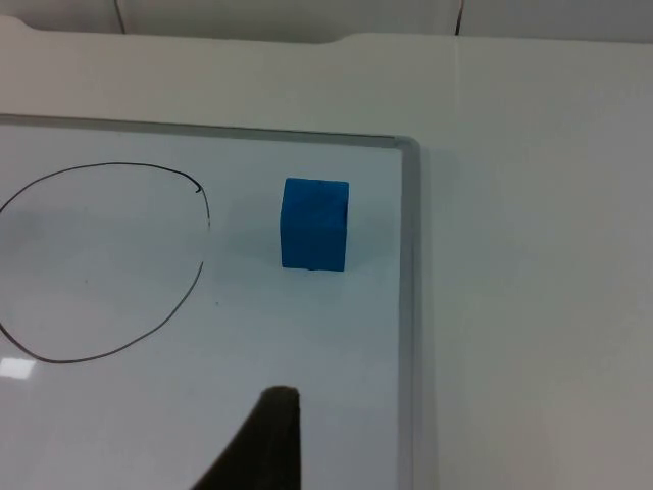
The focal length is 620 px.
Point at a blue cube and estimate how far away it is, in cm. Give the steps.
Pixel: (313, 224)
Edges: (310, 270), (316, 180)
Span in pixels = √((316 - 310)² + (270 - 180)²) = 90 px
Actual span ≈ 6.8 cm
Depth = focal length × actual span / span in pixels = 620 × 6.8 / 90 = 46.8 cm
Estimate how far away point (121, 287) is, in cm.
46.6
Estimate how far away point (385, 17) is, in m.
0.719
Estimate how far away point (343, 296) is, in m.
0.461
